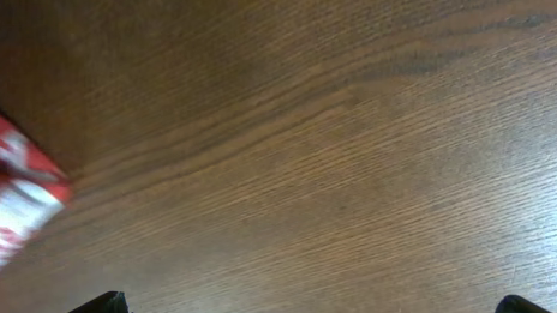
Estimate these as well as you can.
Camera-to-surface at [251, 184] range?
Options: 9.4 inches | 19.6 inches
9.4 inches
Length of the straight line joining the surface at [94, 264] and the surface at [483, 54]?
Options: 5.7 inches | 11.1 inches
11.1 inches
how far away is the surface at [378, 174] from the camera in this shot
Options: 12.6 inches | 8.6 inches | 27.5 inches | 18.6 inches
8.6 inches
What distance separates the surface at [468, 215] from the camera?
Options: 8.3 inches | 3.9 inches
8.3 inches
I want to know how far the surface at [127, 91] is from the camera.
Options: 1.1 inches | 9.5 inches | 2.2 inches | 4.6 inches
9.5 inches
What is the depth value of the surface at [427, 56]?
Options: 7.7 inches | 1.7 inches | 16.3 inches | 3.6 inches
7.7 inches
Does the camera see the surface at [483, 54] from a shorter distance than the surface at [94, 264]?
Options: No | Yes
Yes
